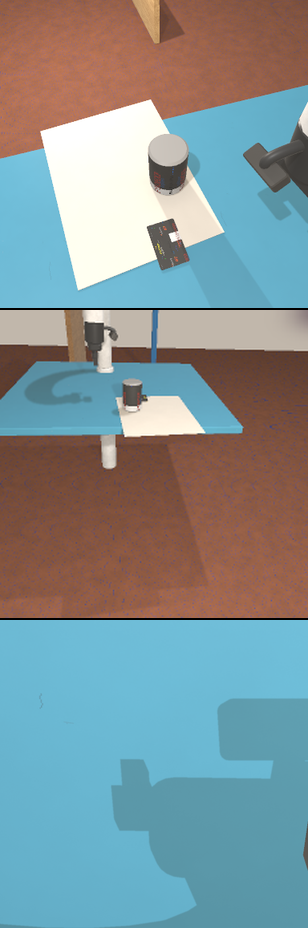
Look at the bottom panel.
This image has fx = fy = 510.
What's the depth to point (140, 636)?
0.236 metres
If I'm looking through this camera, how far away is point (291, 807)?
0.274 metres
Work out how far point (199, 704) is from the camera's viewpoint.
0.249 metres
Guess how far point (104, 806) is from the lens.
0.288 metres
